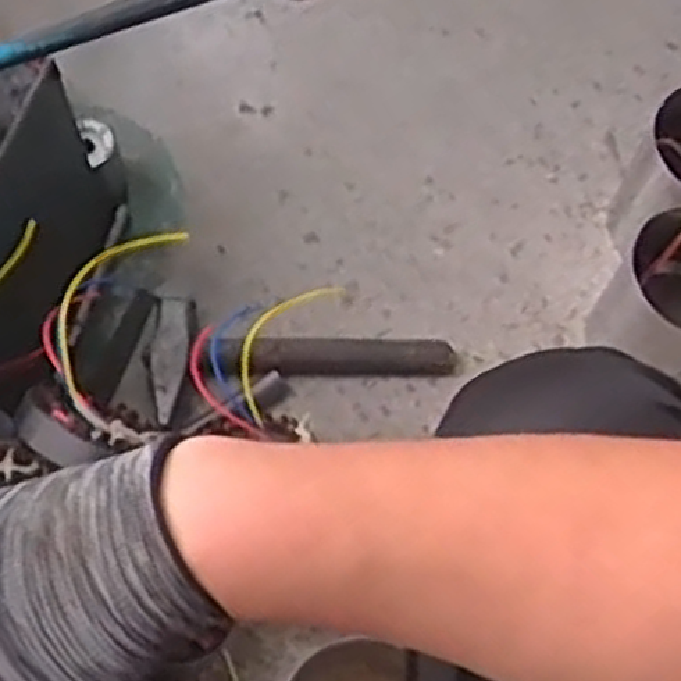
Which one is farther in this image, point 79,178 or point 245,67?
point 245,67

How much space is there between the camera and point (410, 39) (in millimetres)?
1157

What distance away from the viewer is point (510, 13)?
1.155m

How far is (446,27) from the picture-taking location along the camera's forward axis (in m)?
1.154

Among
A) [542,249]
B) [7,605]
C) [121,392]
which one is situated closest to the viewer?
[7,605]

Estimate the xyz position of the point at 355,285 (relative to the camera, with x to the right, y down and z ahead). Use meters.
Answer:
(0.014, -0.052, 1.030)

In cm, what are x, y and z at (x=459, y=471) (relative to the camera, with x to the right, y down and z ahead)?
(4.2, 4.6, 37.8)

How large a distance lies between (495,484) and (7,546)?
0.167 metres

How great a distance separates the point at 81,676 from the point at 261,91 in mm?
849

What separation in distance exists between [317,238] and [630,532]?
2.348ft

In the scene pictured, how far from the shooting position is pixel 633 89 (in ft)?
3.719

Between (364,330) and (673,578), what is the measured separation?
0.677 meters

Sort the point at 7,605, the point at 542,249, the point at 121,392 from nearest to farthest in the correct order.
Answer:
1. the point at 7,605
2. the point at 121,392
3. the point at 542,249

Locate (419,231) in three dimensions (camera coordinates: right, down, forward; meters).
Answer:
(0.078, -0.108, 1.069)

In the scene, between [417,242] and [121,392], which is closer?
[121,392]

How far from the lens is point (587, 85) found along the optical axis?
3.735ft

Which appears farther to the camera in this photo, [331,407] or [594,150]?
[594,150]

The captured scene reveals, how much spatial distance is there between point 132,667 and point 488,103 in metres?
0.871

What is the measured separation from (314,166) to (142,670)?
0.786 meters

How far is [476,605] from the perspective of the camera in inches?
14.50

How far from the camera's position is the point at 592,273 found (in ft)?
3.448

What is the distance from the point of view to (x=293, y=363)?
99.0cm

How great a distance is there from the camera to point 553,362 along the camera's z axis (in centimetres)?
51.7
